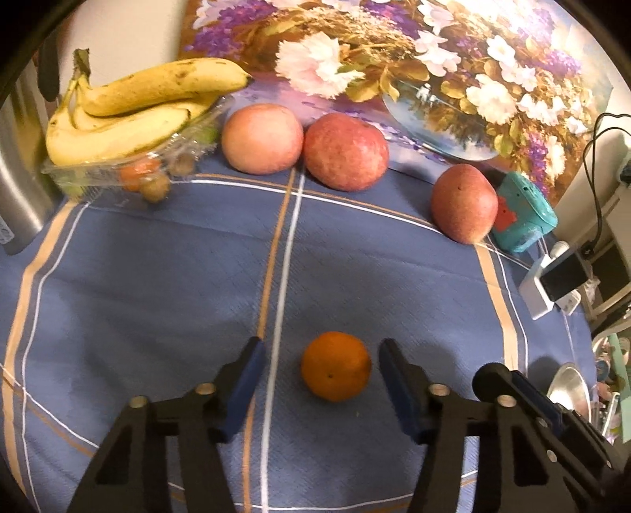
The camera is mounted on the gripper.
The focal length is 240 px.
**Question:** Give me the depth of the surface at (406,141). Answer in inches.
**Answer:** 9.0 inches.

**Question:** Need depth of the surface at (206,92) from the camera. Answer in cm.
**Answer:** 12.9 centimetres.

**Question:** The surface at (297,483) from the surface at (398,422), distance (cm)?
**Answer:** 7.0 centimetres.

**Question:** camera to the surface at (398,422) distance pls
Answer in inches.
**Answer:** 4.9 inches.

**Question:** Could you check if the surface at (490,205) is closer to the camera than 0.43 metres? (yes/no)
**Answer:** Yes.

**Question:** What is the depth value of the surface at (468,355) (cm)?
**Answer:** 15.5 centimetres.

